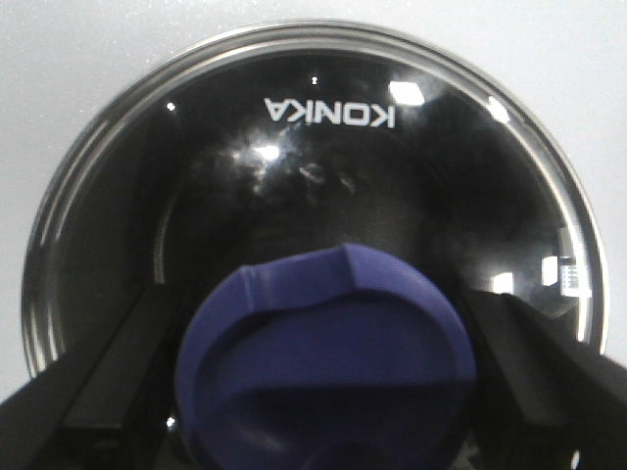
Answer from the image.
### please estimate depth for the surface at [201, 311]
8.9 cm.

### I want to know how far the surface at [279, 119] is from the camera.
14.1 cm.

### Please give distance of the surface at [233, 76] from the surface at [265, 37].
1.4 cm.

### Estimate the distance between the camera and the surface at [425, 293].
8.9 cm.

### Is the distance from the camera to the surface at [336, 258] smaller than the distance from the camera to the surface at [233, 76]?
Yes.

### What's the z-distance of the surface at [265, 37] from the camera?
13.7 cm.

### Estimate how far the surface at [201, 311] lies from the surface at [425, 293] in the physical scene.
4.2 cm.

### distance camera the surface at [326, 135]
14.3 cm.

